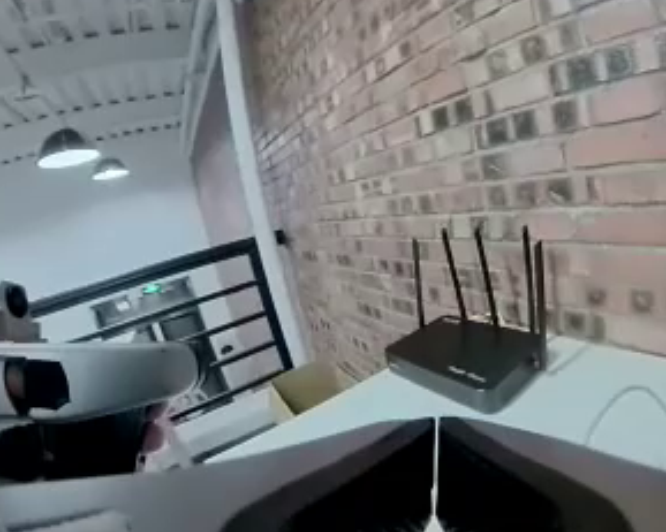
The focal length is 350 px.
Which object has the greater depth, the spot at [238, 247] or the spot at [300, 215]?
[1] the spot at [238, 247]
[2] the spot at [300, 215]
1
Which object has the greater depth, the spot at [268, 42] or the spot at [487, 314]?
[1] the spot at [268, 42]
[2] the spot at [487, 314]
1
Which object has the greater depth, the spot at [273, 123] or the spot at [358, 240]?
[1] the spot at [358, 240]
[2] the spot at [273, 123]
2
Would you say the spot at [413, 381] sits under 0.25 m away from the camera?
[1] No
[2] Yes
1
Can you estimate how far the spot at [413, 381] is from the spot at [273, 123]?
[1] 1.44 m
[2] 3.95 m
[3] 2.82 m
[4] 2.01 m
1
